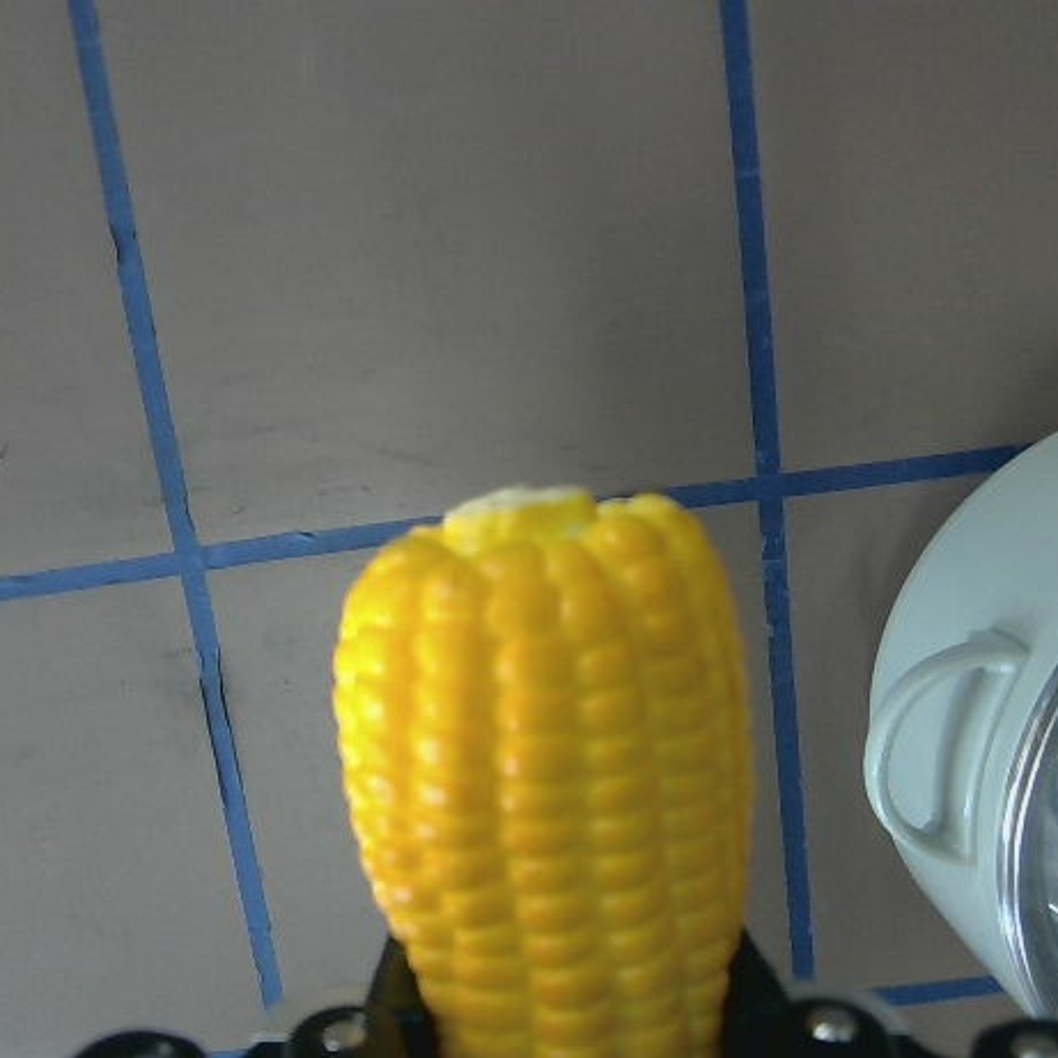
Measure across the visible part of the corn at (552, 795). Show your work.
True span ≈ 4.6 cm
Edge pixels: (347, 795), (751, 795)
Apparent span = 751 - 347 = 404 px
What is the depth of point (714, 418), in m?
0.422
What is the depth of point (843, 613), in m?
0.438
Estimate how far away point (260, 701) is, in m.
0.454
